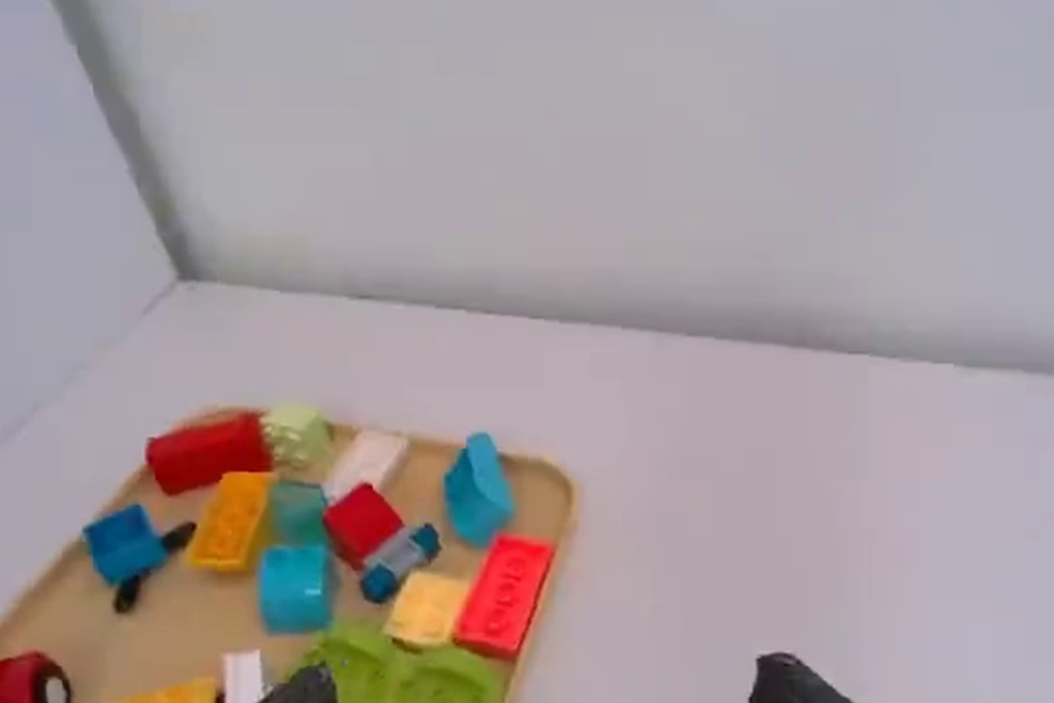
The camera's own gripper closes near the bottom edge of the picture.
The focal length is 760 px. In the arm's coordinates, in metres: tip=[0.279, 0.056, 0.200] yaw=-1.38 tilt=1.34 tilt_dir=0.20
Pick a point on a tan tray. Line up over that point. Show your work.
Tan tray: at (171, 630)
Where the gripper would land: below the picture
Error right in the picture ≈ -0.205 m
Error up in the picture ≈ 0.181 m
Picture right, in the arm's axes = (cos(yaw), sin(yaw)) = (cos(-1.38), sin(-1.38)) = (0.190, -0.982)
Picture up, in the arm's axes = (-sin(yaw), cos(yaw)) = (0.982, 0.190)
Move = error right × picture right + error up × picture up = -0.205 × (0.190, -0.982) + 0.181 × (0.982, 0.190) = (0.139, 0.236) m
New position = tip + move = (0.279, 0.056) + (0.139, 0.236) = (0.418, 0.292) m
Distance to move = √(0.139² + 0.236²) = 0.274 m
Already lined up (within 0.02 m)? 0.274 ≥ 0.02, so no
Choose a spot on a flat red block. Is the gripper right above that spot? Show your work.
Flat red block: at (503, 593)
Where the gripper would land: below the picture
Error right in the picture ≈ -0.034 m
Error up in the picture ≈ 0.190 m
Picture right, in the arm's axes = (cos(yaw), sin(yaw)) = (cos(-1.38), sin(-1.38)) = (0.190, -0.982)
Picture up, in the arm's axes = (-sin(yaw), cos(yaw)) = (0.982, 0.190)
Move = error right × picture right + error up × picture up = -0.034 × (0.190, -0.982) + 0.190 × (0.982, 0.190) = (0.180, 0.069) m
New position = tip + move = (0.279, 0.056) + (0.180, 0.069) = (0.459, 0.125) m
Distance to move = √(0.180² + 0.069²) = 0.193 m
Lined up (within 0.02 m)? 0.193 ≥ 0.02, so no
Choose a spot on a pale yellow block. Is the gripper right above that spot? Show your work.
Pale yellow block: at (428, 608)
Where the gripper would land: below the picture
Error right in the picture ≈ -0.069 m
Error up in the picture ≈ 0.175 m
Picture right, in the arm's axes = (cos(yaw), sin(yaw)) = (cos(-1.38), sin(-1.38)) = (0.190, -0.982)
Picture up, in the arm's axes = (-sin(yaw), cos(yaw)) = (0.982, 0.190)
Move = error right × picture right + error up × picture up = -0.069 × (0.190, -0.982) + 0.175 × (0.982, 0.190) = (0.159, 0.101) m
New position = tip + move = (0.279, 0.056) + (0.159, 0.101) = (0.438, 0.157) m
Distance to move = √(0.159² + 0.101²) = 0.188 m
Lined up (within 0.02 m)? 0.188 ≥ 0.02, so no
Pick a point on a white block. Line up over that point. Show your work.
White block: at (239, 680)
Where the gripper would land: below the picture
Error right in the picture ≈ -0.140 m
Error up in the picture ≈ 0.127 m
Picture right, in the arm's axes = (cos(yaw), sin(yaw)) = (cos(-1.38), sin(-1.38)) = (0.190, -0.982)
Picture up, in the arm's axes = (-sin(yaw), cos(yaw)) = (0.982, 0.190)
Move = error right × picture right + error up × picture up = -0.140 × (0.190, -0.982) + 0.127 × (0.982, 0.190) = (0.098, 0.162) m
New position = tip + move = (0.279, 0.056) + (0.098, 0.162) = (0.377, 0.218) m
Distance to move = √(0.098² + 0.162²) = 0.189 m
Already lined up (within 0.02 m)? 0.189 ≥ 0.02, so no
